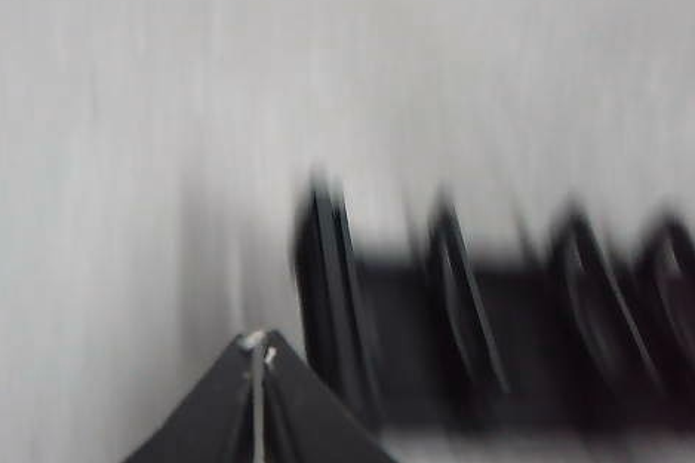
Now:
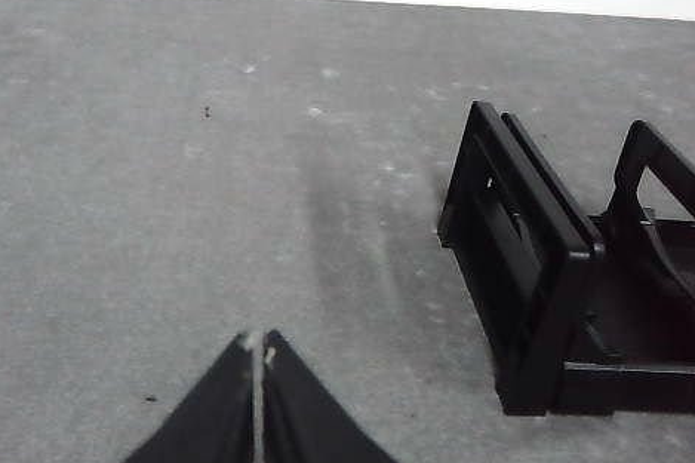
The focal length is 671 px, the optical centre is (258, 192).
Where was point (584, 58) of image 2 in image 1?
[466, 18]
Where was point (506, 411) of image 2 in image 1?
hidden
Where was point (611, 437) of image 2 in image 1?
hidden
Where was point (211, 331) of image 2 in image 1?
[87, 387]
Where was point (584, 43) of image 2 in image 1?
out of view
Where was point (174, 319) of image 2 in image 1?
[56, 376]
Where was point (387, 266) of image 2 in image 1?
[240, 306]
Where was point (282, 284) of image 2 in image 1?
[150, 331]
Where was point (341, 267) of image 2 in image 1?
[202, 309]
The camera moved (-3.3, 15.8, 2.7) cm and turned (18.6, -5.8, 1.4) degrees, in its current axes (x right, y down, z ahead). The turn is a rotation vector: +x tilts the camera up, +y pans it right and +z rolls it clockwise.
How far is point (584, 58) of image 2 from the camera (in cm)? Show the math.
Same point in image 1: (466, 18)
Lens distortion: small
Corrected for the turn = (466, 18) rotated by (-18.6, 5.8, -1.4) degrees = (534, 232)
Disparity in y = 232 - 58 = 174 px
Pixels from centre = 232 - 192 = 40 px
Depth = (focal length × move down - pixels from centre × move ahead) / disparity = (671 × 15.8 - 40 × 2.7) / 174 = (10601.8 - 108) / 174 = 10493.8 / 174 = 60.3 cm
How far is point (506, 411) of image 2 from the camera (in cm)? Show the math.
Same point in image 1: hidden, so can't triangulate
Estimated depth ≈ 26.6 cm
